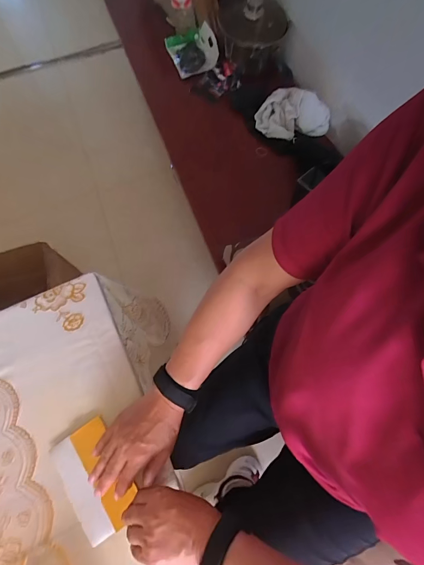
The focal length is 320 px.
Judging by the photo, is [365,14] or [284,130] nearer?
[365,14]

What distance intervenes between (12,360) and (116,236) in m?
0.92

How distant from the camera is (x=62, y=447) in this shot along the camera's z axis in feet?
1.49

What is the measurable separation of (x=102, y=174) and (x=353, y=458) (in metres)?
1.20

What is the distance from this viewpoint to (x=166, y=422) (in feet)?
1.37

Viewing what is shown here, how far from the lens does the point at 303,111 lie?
79.8 centimetres

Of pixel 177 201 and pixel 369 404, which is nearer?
pixel 369 404

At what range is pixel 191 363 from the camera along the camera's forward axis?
1.342 ft

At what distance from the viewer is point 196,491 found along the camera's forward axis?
2.869 feet

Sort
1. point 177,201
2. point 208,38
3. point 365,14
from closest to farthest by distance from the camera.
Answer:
point 365,14
point 208,38
point 177,201

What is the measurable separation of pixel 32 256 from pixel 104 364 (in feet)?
1.48

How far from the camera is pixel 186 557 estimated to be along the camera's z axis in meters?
0.35

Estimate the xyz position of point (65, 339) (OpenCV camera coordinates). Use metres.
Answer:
(-0.232, 0.091, 0.512)

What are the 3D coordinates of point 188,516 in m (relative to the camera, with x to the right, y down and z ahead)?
(-0.026, 0.264, 0.364)

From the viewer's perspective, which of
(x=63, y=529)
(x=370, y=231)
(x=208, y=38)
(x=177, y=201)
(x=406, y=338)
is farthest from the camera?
(x=177, y=201)

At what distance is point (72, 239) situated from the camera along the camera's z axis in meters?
1.35

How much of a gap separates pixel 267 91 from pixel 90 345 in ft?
2.43

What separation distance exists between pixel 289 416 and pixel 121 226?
1.15 metres

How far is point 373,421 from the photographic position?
0.23 m

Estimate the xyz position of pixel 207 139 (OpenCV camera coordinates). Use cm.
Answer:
(-1.3, -41.5, 93.5)

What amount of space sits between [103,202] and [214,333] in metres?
1.05

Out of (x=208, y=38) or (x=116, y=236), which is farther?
(x=116, y=236)

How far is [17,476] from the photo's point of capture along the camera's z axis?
444mm
